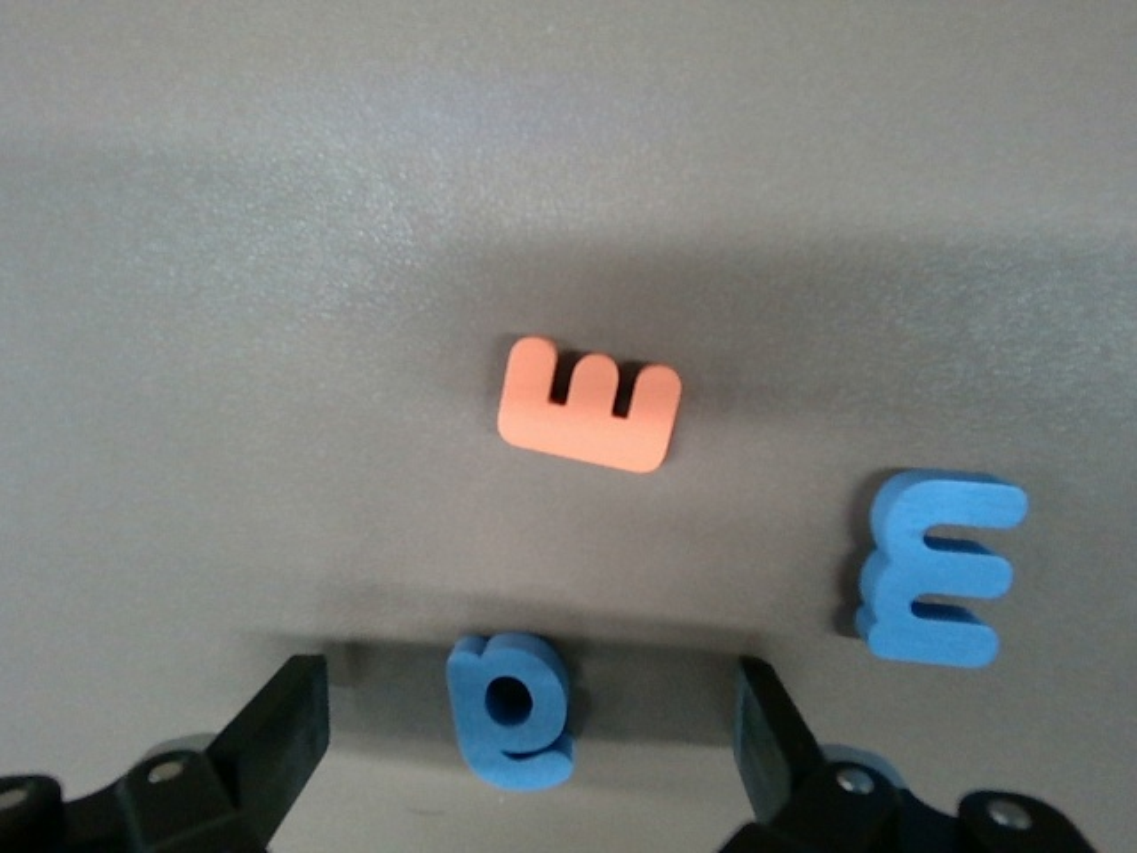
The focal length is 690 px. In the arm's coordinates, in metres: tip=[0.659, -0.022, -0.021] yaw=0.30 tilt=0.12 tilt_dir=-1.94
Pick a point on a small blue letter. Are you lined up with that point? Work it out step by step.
Small blue letter: pixel (512, 708)
Going straight down, the gripper lands at: (530, 694)
Error right in the picture ~ -0.002 m
Error up in the picture ~ 0.007 m (as if seen from straight overhead; perspective puts the point's pixel below the landing spot)
Picture right, in the arm's axes = (cos(yaw), sin(yaw)) = (cos(0.30), sin(0.30)) = (0.955, 0.296)
Picture up, in the arm's axes = (-sin(yaw), cos(yaw)) = (-0.296, 0.955)
Move = error right * picture right + error up * picture up = -0.002 * (0.955, 0.296) + 0.007 * (-0.296, 0.955) = (-0.004, 0.006) m
Goal = tip + move = (0.659, -0.022) + (-0.004, 0.006) = (0.655, -0.016) m
Distance to move = sqrt((-0.004)**2 + 0.006**2) = 0.007 m
Lined up (within 0.02 m)? 0.007 < 0.02, so yes
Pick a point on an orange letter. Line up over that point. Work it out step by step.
Orange letter: pixel (590, 407)
Going straight down, the gripper lands at: (530, 694)
Error right in the picture ~ 0.016 m
Error up in the picture ~ 0.072 m
Picture right, in the arm's axes = (cos(yaw), sin(yaw)) = (cos(0.30), sin(0.30)) = (0.955, 0.296)
Picture up, in the arm's axes = (-sin(yaw), cos(yaw)) = (-0.296, 0.955)
Move = error right * picture right + error up * picture up = 0.016 * (0.955, 0.296) + 0.072 * (-0.296, 0.955) = (-0.006, 0.073) m
Goal = tip + move = (0.659, -0.022) + (-0.006, 0.073) = (0.653, 0.051) m
Distance to move = sqrt((-0.006)**2 + 0.073**2) = 0.073 m
Already lined up (within 0.02 m)? 0.073 >= 0.02, so no
